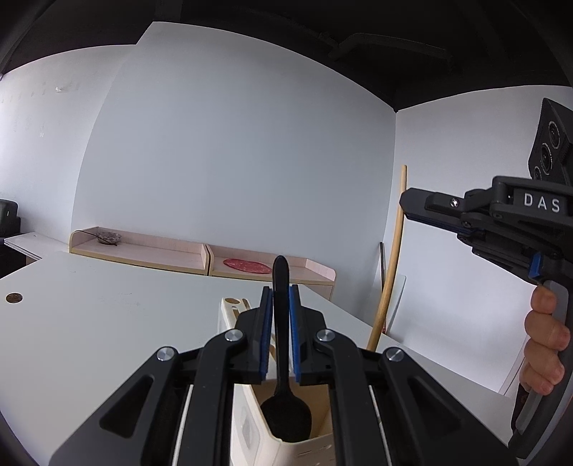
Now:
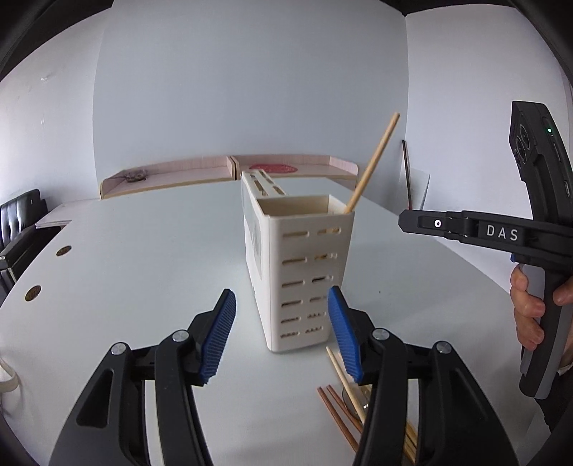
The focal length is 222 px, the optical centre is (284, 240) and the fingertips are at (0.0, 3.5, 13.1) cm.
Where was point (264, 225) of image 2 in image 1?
[270, 446]
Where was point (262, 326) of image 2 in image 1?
out of view
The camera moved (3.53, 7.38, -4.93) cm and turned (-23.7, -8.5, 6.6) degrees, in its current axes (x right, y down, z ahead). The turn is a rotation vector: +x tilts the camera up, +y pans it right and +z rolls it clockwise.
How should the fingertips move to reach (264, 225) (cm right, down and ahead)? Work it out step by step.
In image 1: (270, 446)
Lens distortion: too large to triangulate
Depth by eye: about 15.9 cm
Right of the camera = (x - centre x) * depth / focal length = (264 - 284) * 15.9 / 222 = -1.4 cm
Down from the camera = (y - centre y) * depth / focal length = (225 - 240) * 15.9 / 222 = -1.1 cm
From the fingertips = (right, down, depth) - fingertips = (-1.4, -1.1, 15.9) - (0.0, 3.5, 13.1) = (-1.4, -4.6, 2.8) cm
Would the fingertips close on that exact spot? no
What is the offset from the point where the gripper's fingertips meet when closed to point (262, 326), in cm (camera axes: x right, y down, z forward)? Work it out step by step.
In image 1: out of view, so can't triangulate
Depth by eye: about 26.9 cm
Right of the camera: about -2.9 cm
Down from the camera: about 11.0 cm
From the fingertips = (right, down, depth) - fingertips = (-2.9, 11.0, 26.9) - (0.0, 3.5, 13.1) = (-2.9, 7.5, 13.8) cm
Would the fingertips close on that exact spot? no
